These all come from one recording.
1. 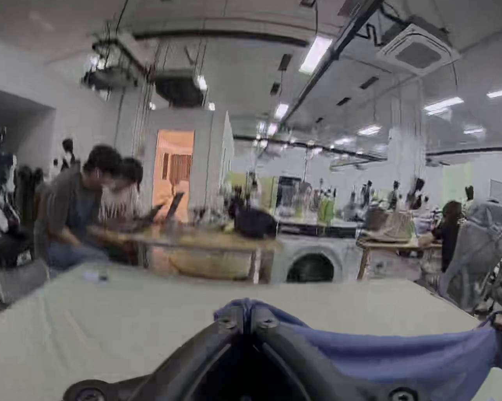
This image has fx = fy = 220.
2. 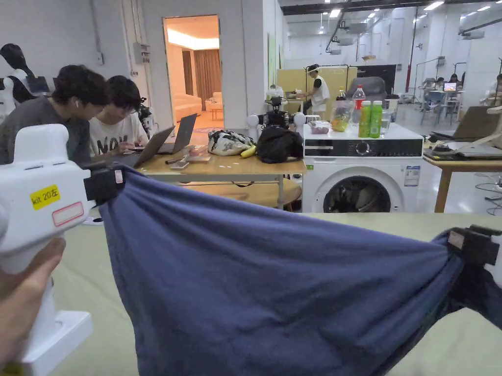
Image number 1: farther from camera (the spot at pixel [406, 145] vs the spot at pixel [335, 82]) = spot at pixel [335, 82]
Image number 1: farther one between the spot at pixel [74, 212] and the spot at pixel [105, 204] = spot at pixel [105, 204]
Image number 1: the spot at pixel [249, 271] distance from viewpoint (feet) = 4.8
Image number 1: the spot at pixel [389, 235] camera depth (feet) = 4.8
